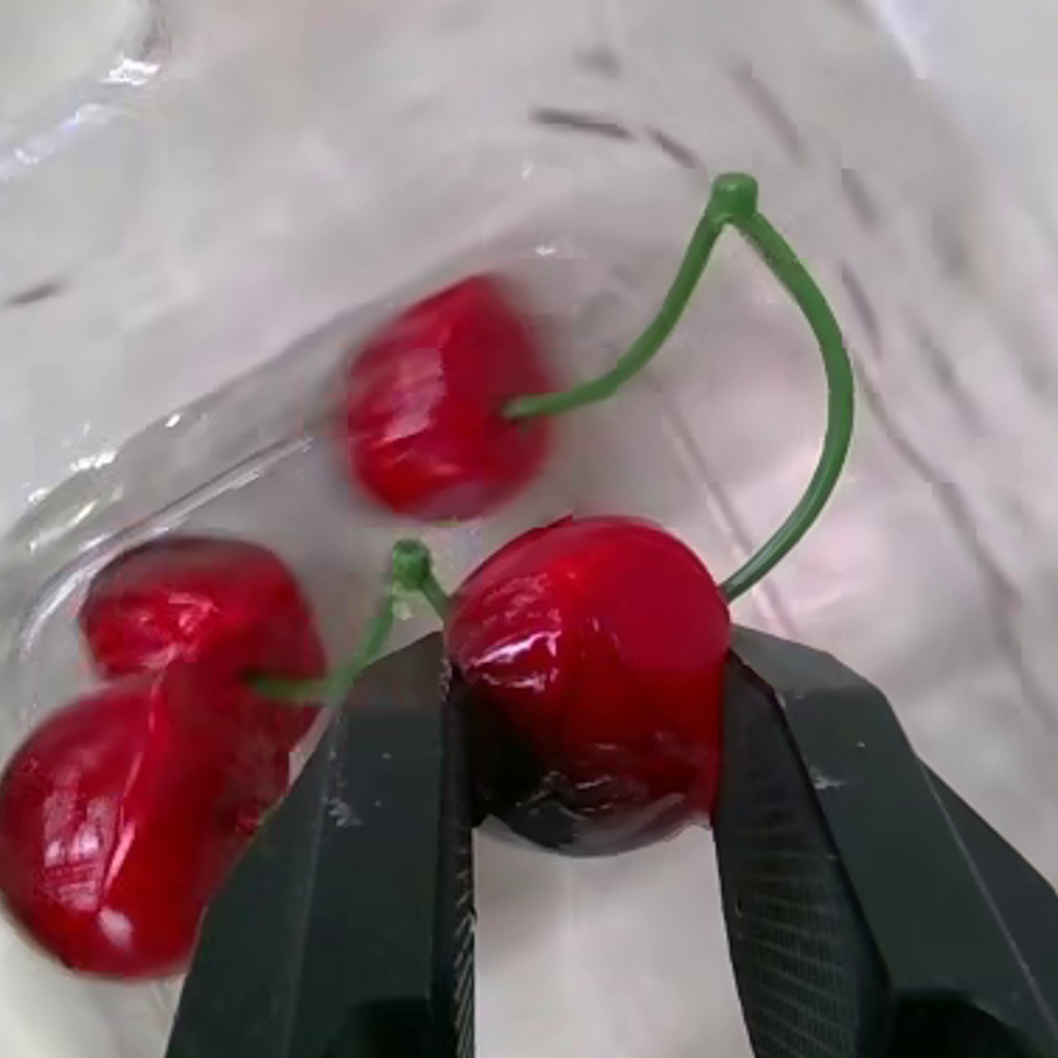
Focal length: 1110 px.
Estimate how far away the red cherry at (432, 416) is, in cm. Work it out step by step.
True span: about 2.7 cm
Edge pixels: (349, 462), (539, 360)
Apparent span = sqrt((539 - 349)^2 + (462 - 360)^2) = 216 px
Distance = focal length * true span / apparent span = 1110 * 2.7 / 216 = 13.9 cm
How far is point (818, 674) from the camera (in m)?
0.08
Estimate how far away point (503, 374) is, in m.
0.13
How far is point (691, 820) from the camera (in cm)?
9.0
